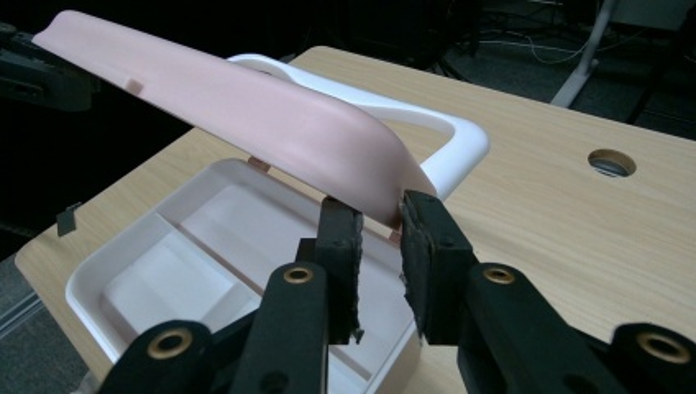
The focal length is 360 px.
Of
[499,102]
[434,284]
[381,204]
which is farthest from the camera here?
[499,102]

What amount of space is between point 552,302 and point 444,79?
1.274 feet

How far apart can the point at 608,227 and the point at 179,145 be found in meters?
0.572

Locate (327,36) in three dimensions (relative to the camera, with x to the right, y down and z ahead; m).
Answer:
(-0.082, -0.695, 1.532)

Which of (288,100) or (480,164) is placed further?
(480,164)

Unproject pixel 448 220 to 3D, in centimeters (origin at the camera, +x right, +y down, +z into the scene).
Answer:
(2.4, 0.5, 8.5)

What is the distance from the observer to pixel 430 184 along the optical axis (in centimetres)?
12.5

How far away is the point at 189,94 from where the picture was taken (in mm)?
123

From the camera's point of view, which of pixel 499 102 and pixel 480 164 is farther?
pixel 499 102

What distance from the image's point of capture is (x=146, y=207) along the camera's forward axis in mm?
466

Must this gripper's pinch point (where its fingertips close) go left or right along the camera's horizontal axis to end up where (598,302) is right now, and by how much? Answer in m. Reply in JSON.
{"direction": "right", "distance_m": 0.218}

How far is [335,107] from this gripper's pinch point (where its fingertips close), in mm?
38

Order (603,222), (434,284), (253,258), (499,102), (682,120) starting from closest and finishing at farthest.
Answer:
(434,284) → (253,258) → (603,222) → (499,102) → (682,120)

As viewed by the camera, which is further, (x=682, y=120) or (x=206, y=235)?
(x=682, y=120)

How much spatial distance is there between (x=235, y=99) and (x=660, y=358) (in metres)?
0.114

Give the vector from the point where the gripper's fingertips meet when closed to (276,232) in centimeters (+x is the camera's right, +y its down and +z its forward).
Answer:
(-6.5, 1.9, 17.1)

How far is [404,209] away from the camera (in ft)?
0.322

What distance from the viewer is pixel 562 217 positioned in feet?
1.253

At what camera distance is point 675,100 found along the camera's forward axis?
53.46 inches

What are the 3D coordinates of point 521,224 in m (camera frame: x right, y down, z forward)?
(0.189, 0.028, 0.383)

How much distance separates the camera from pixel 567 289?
33.1 centimetres

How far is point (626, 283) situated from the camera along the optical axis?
0.327 m

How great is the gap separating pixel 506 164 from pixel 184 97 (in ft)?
1.336

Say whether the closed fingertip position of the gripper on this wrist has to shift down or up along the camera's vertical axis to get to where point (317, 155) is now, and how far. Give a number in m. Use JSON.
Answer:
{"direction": "up", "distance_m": 0.019}

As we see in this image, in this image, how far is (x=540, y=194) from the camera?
1.329ft

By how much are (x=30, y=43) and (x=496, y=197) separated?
1.394 ft

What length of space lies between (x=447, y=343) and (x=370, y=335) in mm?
155
